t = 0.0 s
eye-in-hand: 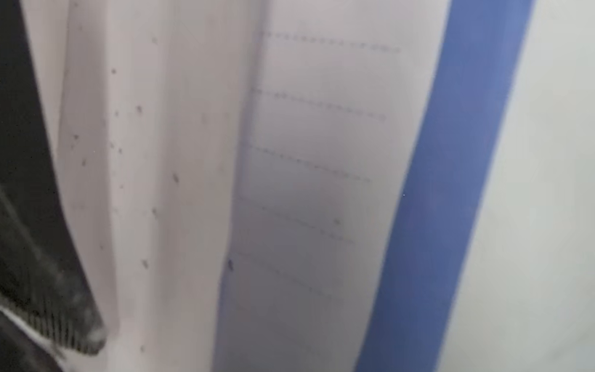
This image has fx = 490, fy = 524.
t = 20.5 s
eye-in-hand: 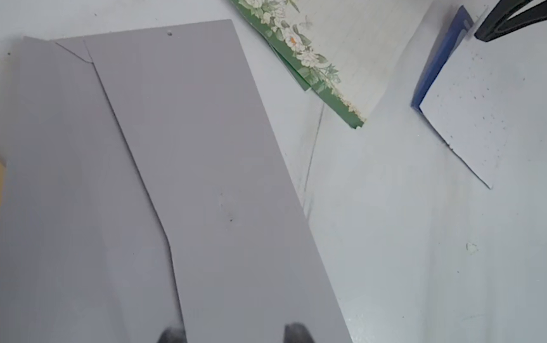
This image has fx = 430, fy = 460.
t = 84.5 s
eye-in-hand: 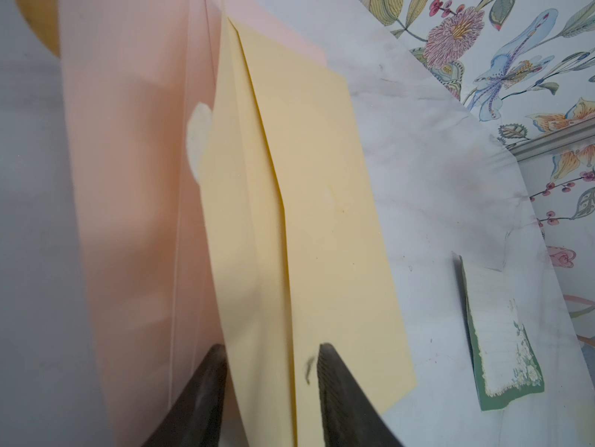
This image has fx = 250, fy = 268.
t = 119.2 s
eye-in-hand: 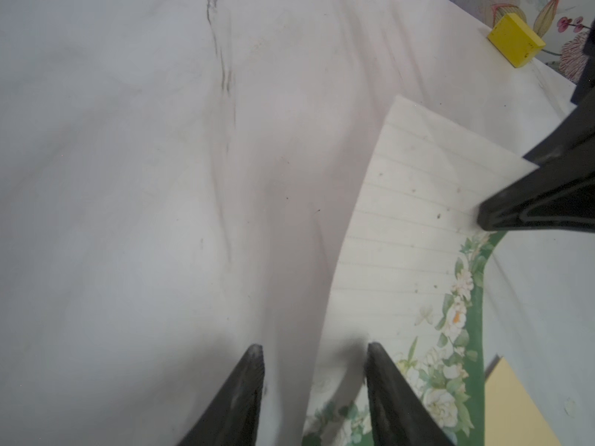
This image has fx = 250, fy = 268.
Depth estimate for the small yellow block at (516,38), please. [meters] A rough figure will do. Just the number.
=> 0.30
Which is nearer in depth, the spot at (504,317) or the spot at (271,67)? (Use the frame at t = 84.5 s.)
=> spot at (271,67)
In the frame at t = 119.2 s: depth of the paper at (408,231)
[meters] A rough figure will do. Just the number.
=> 0.10
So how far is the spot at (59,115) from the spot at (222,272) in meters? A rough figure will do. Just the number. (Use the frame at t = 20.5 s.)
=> 0.11
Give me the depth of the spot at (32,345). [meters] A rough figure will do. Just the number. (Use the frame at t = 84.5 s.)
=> 0.06
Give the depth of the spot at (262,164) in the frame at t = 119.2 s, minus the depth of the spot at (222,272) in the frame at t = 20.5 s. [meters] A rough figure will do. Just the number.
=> -0.08
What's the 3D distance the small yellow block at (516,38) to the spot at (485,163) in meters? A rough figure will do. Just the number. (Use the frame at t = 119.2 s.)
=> 0.37
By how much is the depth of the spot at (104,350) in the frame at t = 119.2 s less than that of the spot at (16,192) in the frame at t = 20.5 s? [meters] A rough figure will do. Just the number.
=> 0.09
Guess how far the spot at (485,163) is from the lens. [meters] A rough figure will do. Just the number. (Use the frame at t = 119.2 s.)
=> 0.09
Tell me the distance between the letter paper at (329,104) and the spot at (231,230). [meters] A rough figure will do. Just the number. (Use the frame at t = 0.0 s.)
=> 0.03
